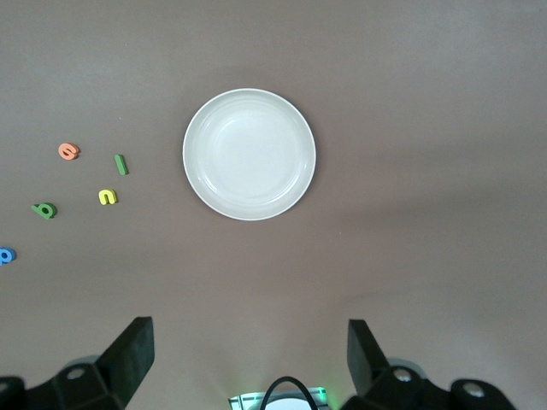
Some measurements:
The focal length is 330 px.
[request] Estimate the beige plate's real width, not how big it looks in the image.
[reply] Measured across, the beige plate comes to 201 millimetres.
